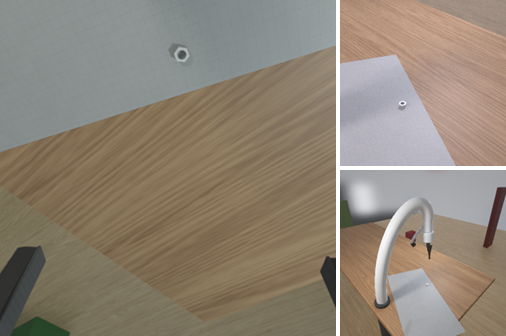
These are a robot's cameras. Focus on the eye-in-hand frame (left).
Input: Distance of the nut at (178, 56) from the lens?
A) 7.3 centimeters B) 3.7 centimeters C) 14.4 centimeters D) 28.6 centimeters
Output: D) 28.6 centimeters
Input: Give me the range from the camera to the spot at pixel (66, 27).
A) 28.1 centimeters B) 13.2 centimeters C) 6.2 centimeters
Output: A) 28.1 centimeters
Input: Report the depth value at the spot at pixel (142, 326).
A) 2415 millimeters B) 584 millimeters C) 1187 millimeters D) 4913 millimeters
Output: A) 2415 millimeters
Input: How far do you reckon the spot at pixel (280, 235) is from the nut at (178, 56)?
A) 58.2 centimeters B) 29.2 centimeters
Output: B) 29.2 centimeters
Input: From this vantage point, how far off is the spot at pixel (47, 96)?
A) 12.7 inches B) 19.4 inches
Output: A) 12.7 inches
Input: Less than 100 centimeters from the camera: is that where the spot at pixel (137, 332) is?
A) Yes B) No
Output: B) No
